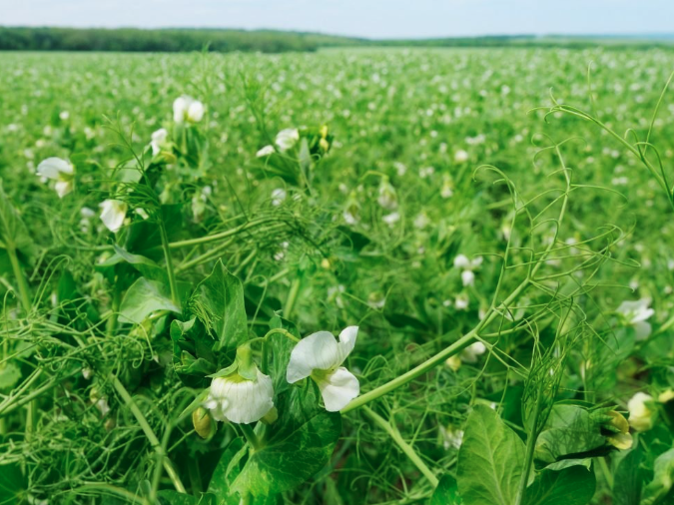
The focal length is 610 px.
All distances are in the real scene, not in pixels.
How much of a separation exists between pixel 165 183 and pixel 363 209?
0.38 meters

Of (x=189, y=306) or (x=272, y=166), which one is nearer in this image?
(x=189, y=306)

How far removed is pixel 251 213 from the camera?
20.8 inches

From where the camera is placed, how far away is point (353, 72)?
25.4 ft

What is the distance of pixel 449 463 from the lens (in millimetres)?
488

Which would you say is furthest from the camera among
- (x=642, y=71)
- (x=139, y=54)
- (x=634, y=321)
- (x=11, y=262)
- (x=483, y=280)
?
(x=139, y=54)

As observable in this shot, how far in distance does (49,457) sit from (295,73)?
763cm

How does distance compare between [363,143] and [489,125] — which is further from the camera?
[489,125]

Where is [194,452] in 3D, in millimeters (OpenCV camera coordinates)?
(-106, 148, 452)

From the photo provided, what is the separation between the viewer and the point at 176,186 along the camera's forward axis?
58 cm

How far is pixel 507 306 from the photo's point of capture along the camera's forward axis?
340mm

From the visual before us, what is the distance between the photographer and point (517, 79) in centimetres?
718

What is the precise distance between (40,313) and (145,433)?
0.44 feet

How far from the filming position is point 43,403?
1.81 ft

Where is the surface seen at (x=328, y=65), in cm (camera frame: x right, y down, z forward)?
(-13, -267, 871)

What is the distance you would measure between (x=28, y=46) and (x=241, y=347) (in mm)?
20842

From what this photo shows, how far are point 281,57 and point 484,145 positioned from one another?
300 inches

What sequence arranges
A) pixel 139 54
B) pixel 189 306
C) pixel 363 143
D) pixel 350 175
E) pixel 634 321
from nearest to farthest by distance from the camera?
pixel 189 306
pixel 634 321
pixel 350 175
pixel 363 143
pixel 139 54

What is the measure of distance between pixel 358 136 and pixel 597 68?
228 inches

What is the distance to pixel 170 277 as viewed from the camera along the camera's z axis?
16.2 inches

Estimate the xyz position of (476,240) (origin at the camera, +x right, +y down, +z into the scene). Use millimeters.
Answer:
(194, -17, 848)

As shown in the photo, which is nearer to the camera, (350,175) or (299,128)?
(299,128)

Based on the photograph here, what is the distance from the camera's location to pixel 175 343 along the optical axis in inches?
12.4
